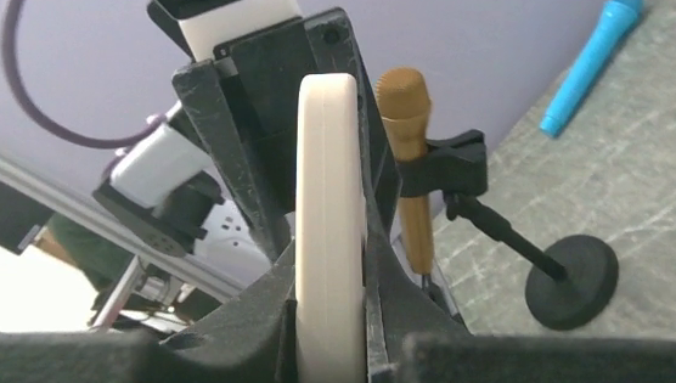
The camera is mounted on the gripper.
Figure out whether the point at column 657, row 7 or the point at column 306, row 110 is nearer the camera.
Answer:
point at column 306, row 110
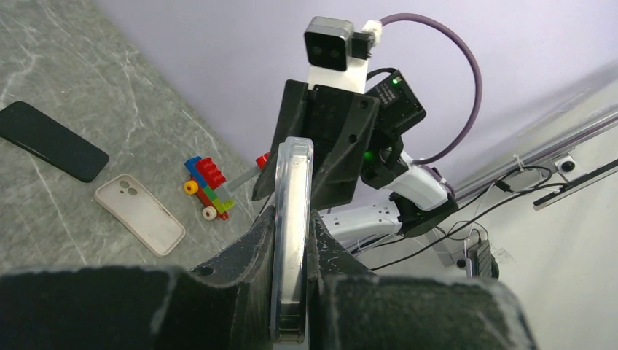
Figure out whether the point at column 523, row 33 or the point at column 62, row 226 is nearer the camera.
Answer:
point at column 62, row 226
